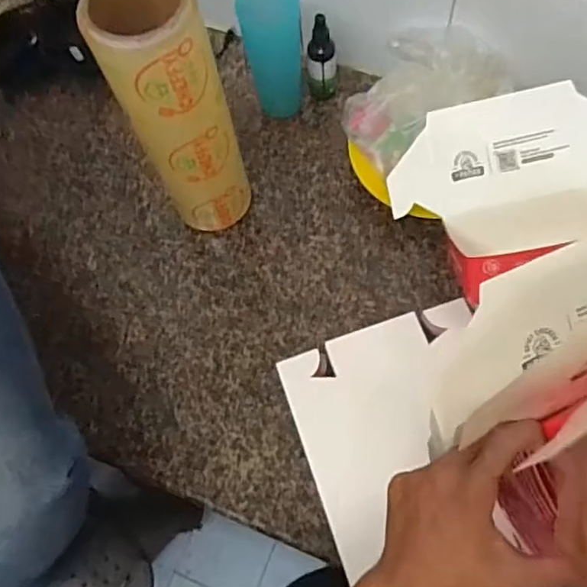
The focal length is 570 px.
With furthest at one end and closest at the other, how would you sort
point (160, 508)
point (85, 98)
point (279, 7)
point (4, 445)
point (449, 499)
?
point (160, 508), point (85, 98), point (279, 7), point (4, 445), point (449, 499)

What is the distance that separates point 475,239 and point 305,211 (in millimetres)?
216

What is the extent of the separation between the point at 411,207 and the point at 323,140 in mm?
175

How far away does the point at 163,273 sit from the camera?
0.727 m

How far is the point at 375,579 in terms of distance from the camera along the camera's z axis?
40.2cm

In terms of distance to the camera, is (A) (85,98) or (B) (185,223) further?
(A) (85,98)

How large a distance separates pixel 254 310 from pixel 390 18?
0.403 metres

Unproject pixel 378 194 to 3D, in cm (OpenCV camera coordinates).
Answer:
(10.7, -12.4, 71.4)

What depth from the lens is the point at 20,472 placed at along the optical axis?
442 millimetres

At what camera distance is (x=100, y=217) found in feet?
2.504

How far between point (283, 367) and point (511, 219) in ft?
1.065

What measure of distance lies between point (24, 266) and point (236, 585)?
39.11 inches

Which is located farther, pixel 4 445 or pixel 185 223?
pixel 185 223

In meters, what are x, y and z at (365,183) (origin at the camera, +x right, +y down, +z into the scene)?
(0.090, -0.138, 0.716)

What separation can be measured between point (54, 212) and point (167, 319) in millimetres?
219

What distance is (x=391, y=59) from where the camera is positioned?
0.754 metres

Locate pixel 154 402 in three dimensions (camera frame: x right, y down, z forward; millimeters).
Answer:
(-159, 126, 670)

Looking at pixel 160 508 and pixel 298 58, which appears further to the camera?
pixel 160 508

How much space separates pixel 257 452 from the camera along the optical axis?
64.2 centimetres

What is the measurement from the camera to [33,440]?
0.461 m

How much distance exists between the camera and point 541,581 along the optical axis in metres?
0.373

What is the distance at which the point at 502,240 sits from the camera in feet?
2.247

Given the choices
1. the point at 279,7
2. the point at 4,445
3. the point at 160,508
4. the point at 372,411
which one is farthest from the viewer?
the point at 160,508
